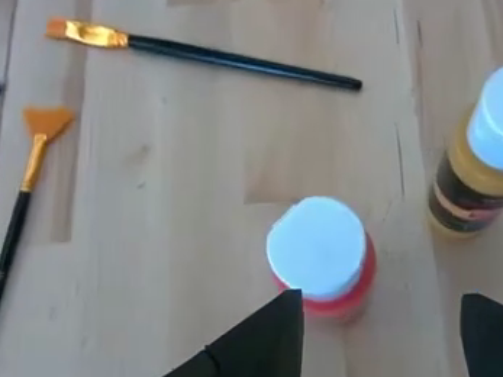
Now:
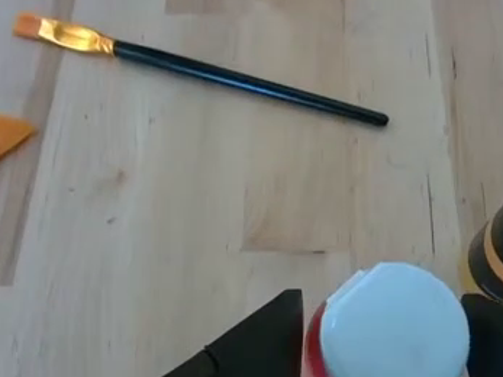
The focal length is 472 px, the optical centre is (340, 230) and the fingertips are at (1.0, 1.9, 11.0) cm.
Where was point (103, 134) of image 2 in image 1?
[127, 115]
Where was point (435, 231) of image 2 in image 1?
[404, 177]
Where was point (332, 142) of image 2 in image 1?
[315, 108]
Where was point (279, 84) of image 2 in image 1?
[266, 61]
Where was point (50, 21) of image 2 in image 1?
[73, 22]
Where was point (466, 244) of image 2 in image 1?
[428, 186]
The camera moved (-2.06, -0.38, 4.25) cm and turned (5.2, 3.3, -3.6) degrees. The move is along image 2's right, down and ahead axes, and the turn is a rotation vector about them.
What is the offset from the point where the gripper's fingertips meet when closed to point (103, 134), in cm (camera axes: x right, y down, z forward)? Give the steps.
In image 1: (127, 115)
Lens distortion: small
With the camera's turn undone = (127, 115) rotated by (-5.2, -3.3, 3.6) degrees = (104, 143)
Disparity in y = 143 − 134 = 9 px, too small to triangulate
Depth by eye ≈ 20.6 cm
Right of the camera ≈ -10.5 cm
Down from the camera ≈ -4.3 cm
From the fingertips = (right, down, depth) − fingertips = (-10.5, -4.3, 20.6) − (1.0, 1.9, 11.0) = (-11.5, -6.2, 9.6) cm
Between the fingers? no
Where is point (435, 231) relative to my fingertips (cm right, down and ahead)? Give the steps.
In image 1: (404, 177)
Lens distortion: small
With the camera's turn undone = (404, 177) rotated by (-5.2, -3.3, 3.6) degrees = (378, 223)
Disparity in x = 378 − 435 = -57 px
Pixels from centre = 378 − 340 = 38 px
Depth = (focal length × move right − pixels from centre × move ahead) ÷ disparity = (472 × (-2.06) − 38 × 4.25) ÷ (-57) = (-972.32 − 161.5) ÷ (-57) = -1133.82 ÷ (-57) = 19.9 cm
Right of the camera = (x − centre x) × depth ÷ focal length = (435 − 340) × 19.9 ÷ 472 = 4.0 cm
Down from the camera = (y − centre y) × depth ÷ focal length = (231 − 230) × 19.9 ÷ 472 = 0.0 cm
From the fingertips = (right, down, depth) − fingertips = (4.0, 0.0, 19.9) − (1.0, 1.9, 11.0) = (3.0, -1.9, 8.9) cm
Between the fingers? no
